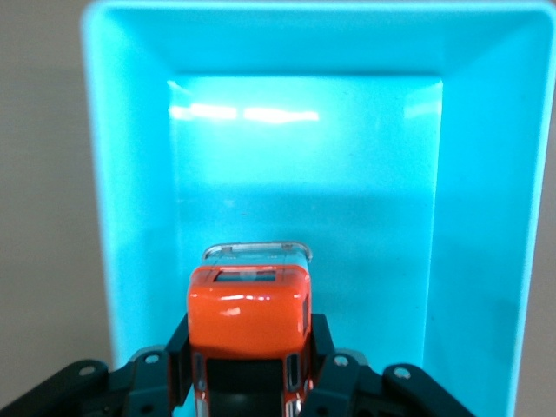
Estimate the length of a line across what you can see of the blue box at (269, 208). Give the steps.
Real span: about 24.3 cm
Endpoints: (99, 208), (538, 208)
Apparent span = 538 - 99 = 439 px
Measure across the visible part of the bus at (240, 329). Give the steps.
Real span: about 4.4 cm
Endpoints: (188, 329), (309, 329)
Apparent span = 309 - 188 = 121 px
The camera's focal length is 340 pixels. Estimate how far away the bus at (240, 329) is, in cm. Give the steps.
Distance = focal length * real span / apparent span = 340 * 4.4 / 121 = 12.4 cm
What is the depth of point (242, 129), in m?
0.27
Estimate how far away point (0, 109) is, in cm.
26.8
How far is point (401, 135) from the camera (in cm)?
27.6
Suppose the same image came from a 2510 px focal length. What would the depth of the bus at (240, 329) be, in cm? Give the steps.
Distance = focal length * real span / apparent span = 2510 * 4.4 / 121 = 91.3 cm
